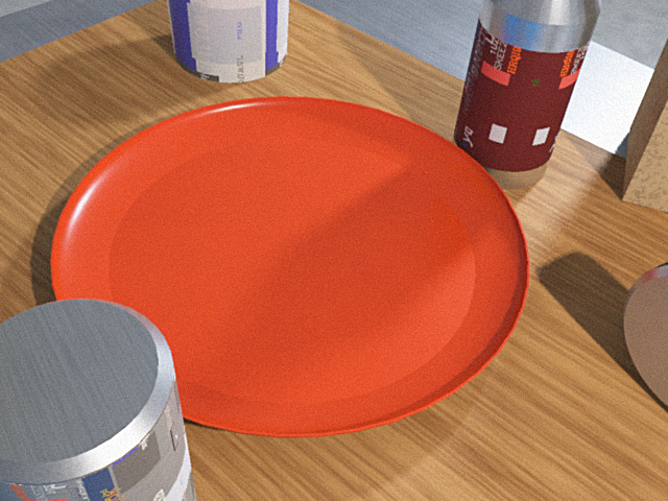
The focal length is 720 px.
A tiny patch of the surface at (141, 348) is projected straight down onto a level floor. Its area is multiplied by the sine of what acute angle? 90°
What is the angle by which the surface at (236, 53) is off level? 88°
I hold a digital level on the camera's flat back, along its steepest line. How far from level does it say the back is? 45°
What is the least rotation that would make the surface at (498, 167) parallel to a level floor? 89°
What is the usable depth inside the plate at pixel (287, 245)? 1.6 centimeters
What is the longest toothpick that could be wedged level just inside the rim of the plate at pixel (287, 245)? 26.2 centimeters
